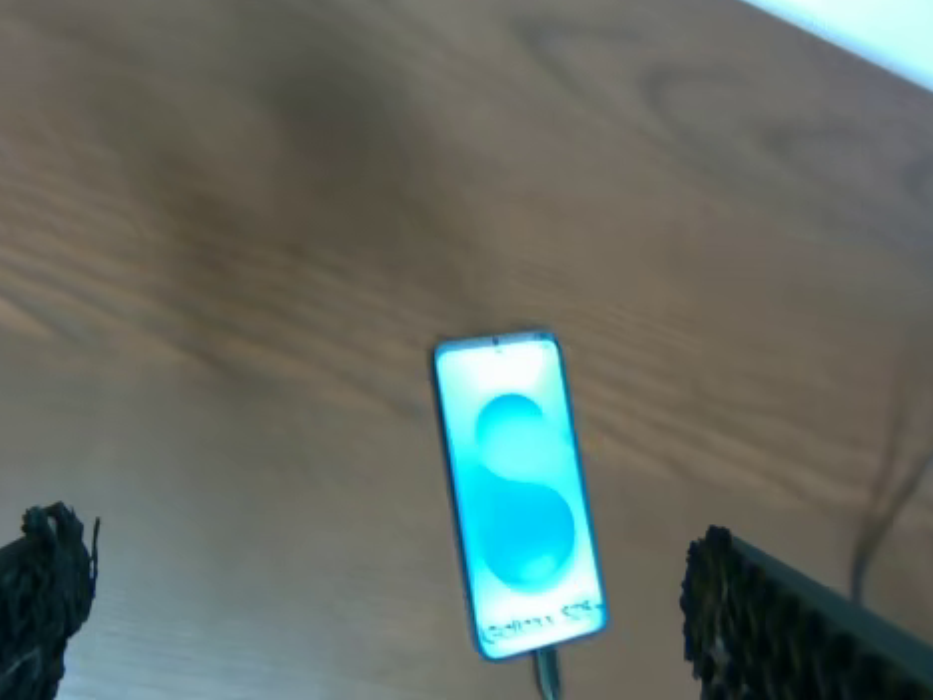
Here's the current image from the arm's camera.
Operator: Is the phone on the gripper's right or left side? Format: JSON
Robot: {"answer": "right"}
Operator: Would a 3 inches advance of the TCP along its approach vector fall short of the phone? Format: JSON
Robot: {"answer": true}
